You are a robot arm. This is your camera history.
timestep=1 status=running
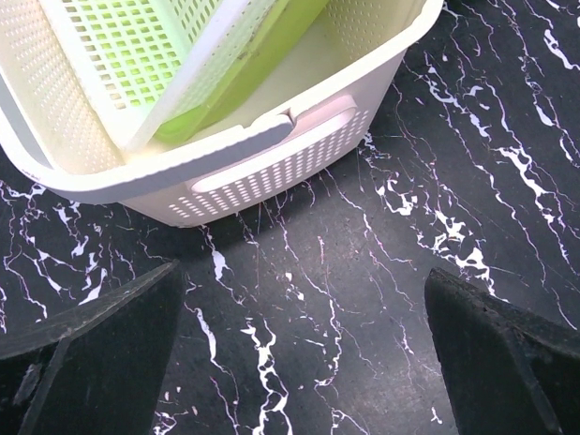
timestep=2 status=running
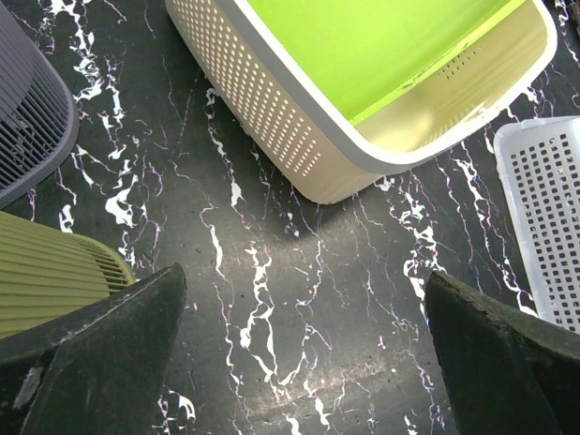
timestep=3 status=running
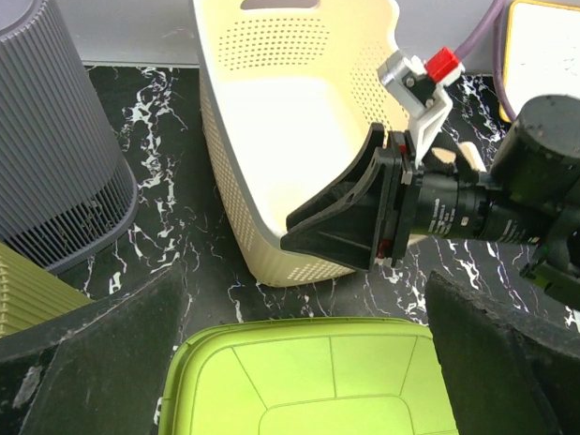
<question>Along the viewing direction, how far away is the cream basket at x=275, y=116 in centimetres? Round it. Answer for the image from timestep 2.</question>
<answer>39 centimeters</answer>
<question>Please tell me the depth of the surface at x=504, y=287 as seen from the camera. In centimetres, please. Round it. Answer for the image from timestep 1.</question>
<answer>38 centimeters</answer>
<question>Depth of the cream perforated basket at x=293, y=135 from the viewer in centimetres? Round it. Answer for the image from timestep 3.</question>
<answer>64 centimeters</answer>
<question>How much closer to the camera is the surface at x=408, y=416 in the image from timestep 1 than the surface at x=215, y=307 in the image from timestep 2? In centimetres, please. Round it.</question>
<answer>8 centimeters</answer>
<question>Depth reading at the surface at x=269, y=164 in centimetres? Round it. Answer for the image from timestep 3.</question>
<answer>61 centimeters</answer>
